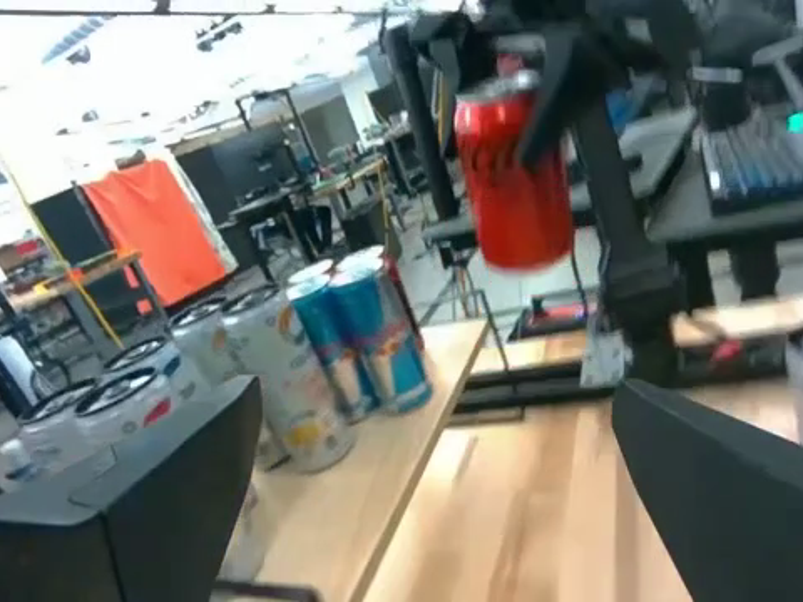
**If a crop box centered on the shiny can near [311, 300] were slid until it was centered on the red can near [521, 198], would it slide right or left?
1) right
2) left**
1)

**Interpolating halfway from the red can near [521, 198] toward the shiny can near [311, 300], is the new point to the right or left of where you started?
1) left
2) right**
1)

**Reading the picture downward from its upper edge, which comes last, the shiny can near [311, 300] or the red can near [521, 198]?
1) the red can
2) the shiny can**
2)

